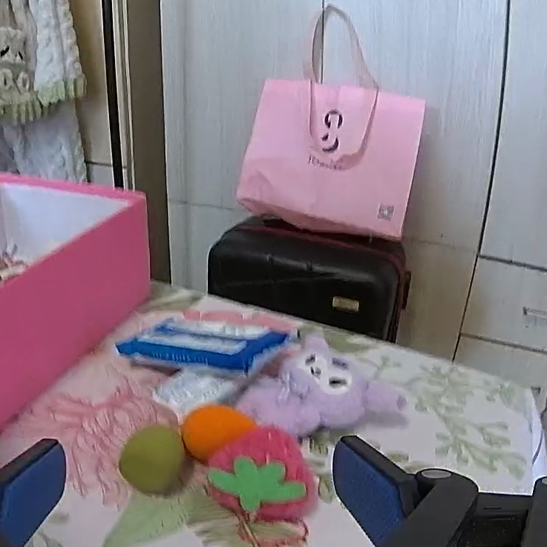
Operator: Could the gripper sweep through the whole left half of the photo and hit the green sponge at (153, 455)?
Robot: Yes
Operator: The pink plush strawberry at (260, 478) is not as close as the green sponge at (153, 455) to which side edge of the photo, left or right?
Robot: Left
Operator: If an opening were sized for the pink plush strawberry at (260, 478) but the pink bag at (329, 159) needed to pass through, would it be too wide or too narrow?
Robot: Too narrow
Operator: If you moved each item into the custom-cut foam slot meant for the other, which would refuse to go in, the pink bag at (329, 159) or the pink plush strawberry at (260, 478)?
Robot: The pink bag
